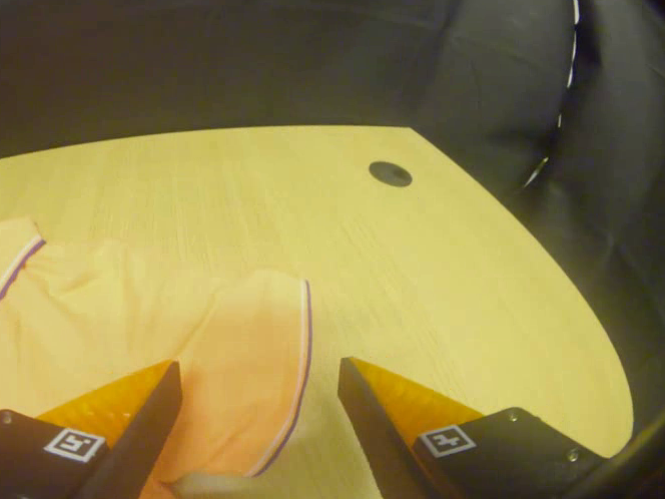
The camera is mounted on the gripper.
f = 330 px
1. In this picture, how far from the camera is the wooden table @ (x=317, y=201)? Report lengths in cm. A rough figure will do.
30cm
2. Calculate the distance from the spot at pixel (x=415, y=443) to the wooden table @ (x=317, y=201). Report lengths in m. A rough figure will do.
0.26m
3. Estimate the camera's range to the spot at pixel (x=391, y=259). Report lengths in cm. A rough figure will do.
26cm
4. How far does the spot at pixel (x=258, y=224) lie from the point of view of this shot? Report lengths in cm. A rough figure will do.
26cm
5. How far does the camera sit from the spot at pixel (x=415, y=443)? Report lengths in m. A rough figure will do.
0.08m
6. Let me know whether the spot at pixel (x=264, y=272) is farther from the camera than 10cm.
Yes
